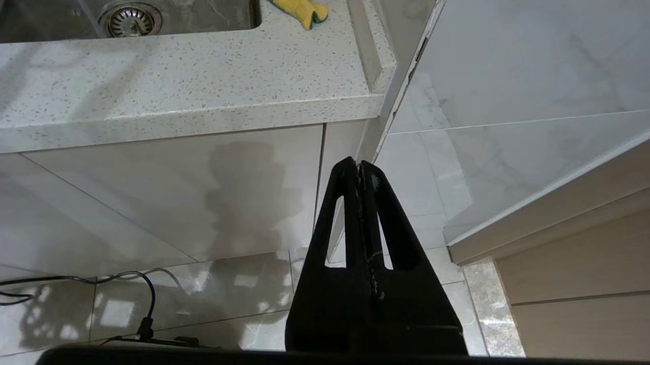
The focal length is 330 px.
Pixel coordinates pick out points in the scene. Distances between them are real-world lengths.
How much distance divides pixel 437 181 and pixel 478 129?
0.153 m

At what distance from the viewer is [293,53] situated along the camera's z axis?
326 millimetres

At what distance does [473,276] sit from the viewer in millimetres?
1050

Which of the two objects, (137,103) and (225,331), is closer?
(137,103)

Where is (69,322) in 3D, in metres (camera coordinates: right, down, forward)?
(-0.719, 0.386, 0.910)

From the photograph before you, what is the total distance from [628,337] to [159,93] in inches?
37.13

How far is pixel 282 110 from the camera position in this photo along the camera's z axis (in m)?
0.305

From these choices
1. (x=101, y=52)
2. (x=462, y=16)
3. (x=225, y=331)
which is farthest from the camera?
(x=225, y=331)

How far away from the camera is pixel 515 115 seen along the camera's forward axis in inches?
13.72

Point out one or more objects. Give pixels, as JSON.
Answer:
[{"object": "yellow sponge", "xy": [301, 9]}, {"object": "cable", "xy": [153, 292]}]

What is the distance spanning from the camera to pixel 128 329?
3.011 ft

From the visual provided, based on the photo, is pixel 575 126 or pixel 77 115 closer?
pixel 77 115

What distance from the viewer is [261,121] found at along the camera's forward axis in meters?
0.314

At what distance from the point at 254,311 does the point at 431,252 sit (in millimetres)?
582

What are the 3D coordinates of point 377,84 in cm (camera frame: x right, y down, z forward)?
(4.6, -9.0, 29.7)

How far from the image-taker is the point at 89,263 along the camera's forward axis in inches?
31.66

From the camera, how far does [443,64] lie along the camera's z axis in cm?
25.5

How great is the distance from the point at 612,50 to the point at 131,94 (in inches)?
16.21
